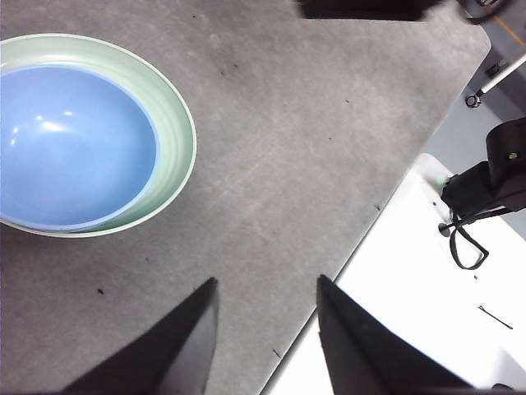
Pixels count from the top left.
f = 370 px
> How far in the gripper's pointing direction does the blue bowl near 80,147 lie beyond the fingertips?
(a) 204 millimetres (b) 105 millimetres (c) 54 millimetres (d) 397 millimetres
(a) 204 millimetres
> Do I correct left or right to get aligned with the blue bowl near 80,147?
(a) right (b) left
(b) left
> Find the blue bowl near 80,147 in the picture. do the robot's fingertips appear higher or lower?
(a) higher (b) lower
(b) lower
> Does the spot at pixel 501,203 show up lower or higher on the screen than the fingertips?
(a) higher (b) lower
(a) higher
